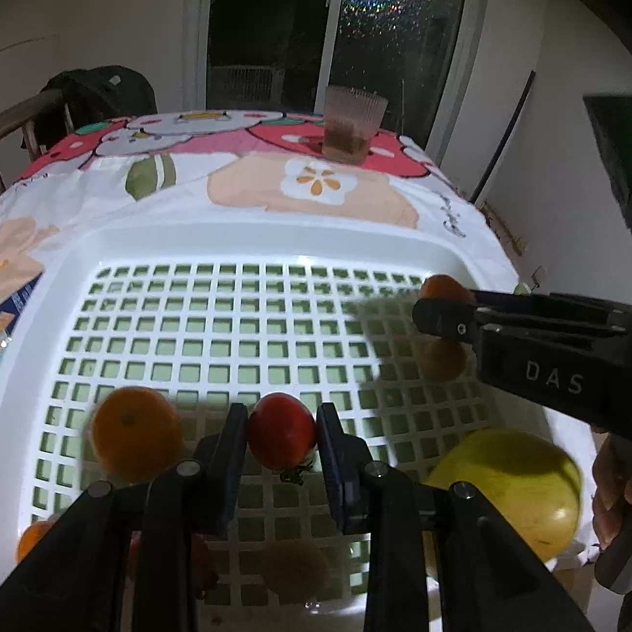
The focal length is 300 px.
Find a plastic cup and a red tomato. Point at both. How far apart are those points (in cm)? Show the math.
Plastic cup: pixel (354, 124), depth ~ 32.3 cm
Red tomato: pixel (283, 431), depth ~ 10.6 cm
Offset in the image plane ~ 33.6 cm
Depth offset = 32.3 - 10.6 = 21.7 cm
Distance = sqrt(offset in the image plane**2 + depth offset**2) = sqrt(33.6**2 + 21.7**2) = 40.0 cm
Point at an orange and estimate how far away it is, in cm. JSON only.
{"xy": [134, 433], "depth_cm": 9.9}
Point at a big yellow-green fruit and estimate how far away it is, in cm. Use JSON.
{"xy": [514, 486], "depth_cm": 6.7}
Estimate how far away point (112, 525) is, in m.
0.055
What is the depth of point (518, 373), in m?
0.067
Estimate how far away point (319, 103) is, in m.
1.396
